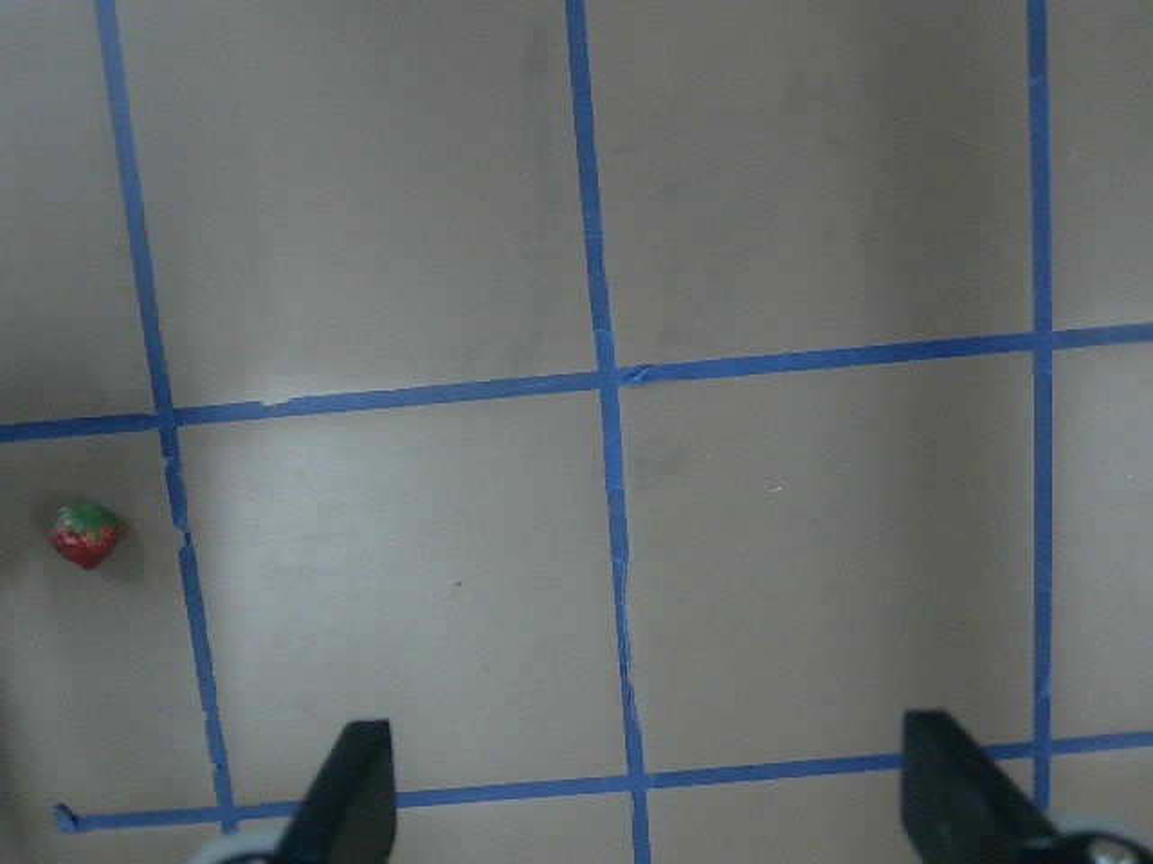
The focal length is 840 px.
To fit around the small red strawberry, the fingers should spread 3.2 centimeters.
